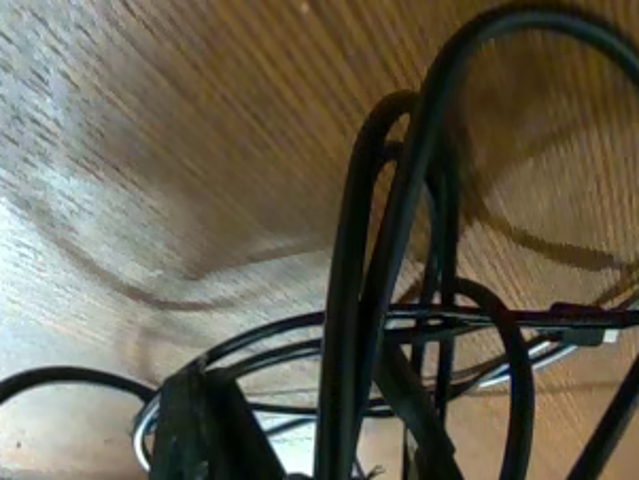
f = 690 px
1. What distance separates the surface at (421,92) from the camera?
Around 10.5 centimeters.
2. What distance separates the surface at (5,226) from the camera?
Around 13.6 centimeters.
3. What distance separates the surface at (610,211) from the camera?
Around 15.3 centimeters.
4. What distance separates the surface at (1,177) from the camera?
Around 12.3 centimeters.
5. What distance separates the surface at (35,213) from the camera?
Around 13.4 centimeters.
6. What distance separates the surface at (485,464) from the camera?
Around 36.4 centimeters.
